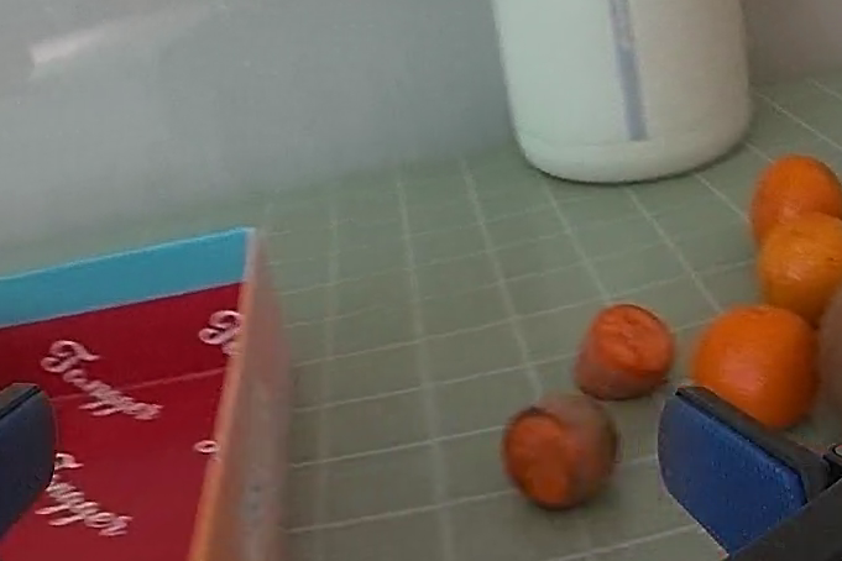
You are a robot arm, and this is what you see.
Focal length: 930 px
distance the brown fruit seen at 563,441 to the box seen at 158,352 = 7in
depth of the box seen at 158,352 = 14in
